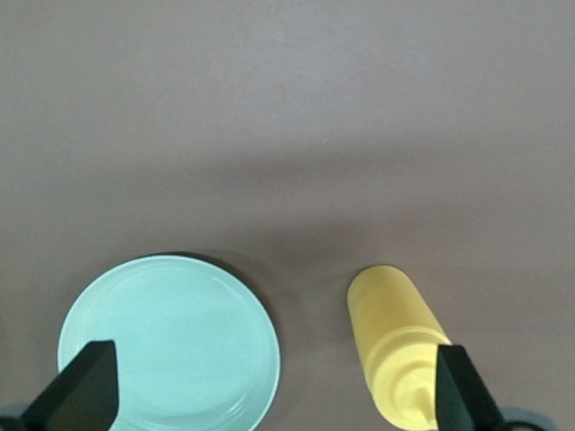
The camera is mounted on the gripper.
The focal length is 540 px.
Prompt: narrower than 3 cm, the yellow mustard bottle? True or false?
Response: False

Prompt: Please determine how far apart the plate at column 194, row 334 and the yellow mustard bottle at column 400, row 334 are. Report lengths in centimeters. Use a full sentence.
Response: From the plate at column 194, row 334 to the yellow mustard bottle at column 400, row 334 it is 22.2 cm.

